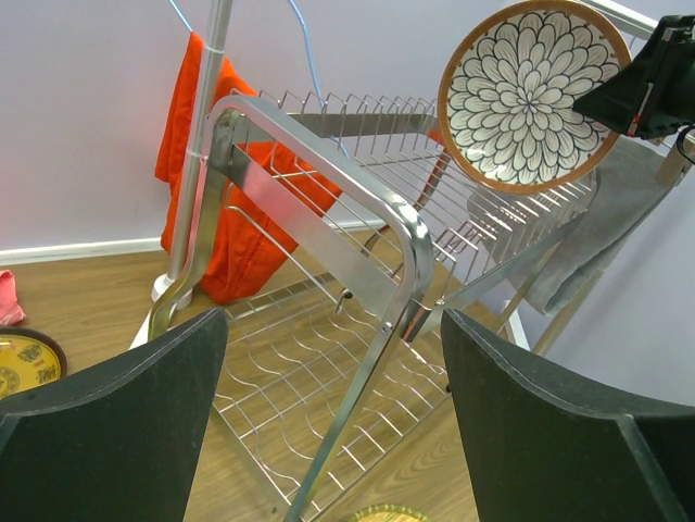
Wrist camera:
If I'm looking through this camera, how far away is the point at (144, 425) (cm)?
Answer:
9.3 cm
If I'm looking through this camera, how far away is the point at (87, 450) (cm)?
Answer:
7.3 cm
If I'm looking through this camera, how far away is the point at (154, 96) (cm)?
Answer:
61.6 cm
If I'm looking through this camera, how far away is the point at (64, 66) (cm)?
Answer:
53.7 cm
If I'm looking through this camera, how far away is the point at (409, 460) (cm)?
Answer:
58.5 cm
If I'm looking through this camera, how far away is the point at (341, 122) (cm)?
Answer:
47.0 cm
